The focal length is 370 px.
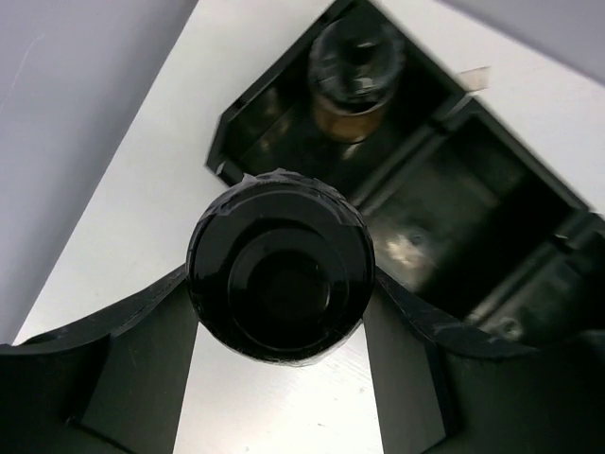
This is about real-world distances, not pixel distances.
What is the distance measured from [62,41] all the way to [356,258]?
1.080 ft

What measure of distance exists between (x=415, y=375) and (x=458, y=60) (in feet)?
1.125

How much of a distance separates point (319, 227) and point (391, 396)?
0.052 meters

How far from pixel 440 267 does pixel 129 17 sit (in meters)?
0.360

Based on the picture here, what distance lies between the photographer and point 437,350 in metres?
0.068

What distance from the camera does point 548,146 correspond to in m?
0.332

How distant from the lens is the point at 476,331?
0.270ft

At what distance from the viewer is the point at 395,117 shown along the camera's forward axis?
33.9cm

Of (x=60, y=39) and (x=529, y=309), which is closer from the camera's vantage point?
(x=60, y=39)

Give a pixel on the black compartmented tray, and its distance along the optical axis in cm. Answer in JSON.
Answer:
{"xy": [492, 218], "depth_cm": 33.4}

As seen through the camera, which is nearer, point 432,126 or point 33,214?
point 432,126

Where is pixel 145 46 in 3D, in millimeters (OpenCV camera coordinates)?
(-147, -180, 360)

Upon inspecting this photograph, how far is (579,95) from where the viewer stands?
33.1 centimetres

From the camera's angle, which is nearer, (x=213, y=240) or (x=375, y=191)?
(x=213, y=240)

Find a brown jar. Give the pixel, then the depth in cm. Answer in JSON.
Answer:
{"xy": [354, 80], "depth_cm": 23.3}

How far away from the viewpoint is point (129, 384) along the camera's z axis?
8.4cm

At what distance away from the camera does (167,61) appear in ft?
1.173

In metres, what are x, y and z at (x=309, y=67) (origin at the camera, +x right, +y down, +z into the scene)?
(0.011, -0.131, 0.298)

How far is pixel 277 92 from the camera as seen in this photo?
29.2 centimetres
